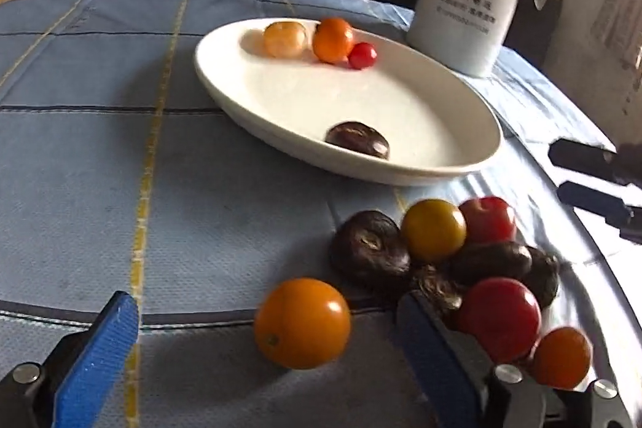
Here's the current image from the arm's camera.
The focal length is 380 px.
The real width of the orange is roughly 0.037 m.
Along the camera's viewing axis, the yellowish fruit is 0.327 m out.
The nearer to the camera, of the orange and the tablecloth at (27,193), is the orange.
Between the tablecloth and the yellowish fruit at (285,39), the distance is 0.253 m.
